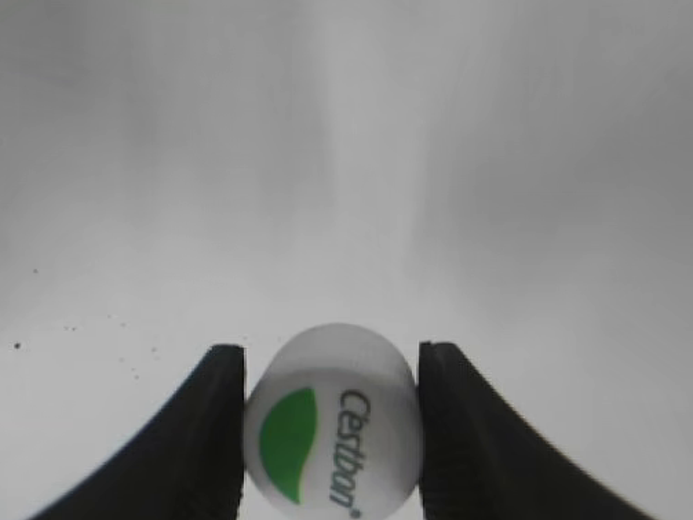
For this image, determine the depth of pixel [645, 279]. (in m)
Maybe 0.157 m.
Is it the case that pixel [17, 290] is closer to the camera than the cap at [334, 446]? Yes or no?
no
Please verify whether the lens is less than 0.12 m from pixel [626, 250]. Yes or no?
no
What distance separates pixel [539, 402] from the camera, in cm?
It's 16.7 cm away.
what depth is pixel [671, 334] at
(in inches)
I'd estimate 6.3 in.
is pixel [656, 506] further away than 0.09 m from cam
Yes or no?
yes
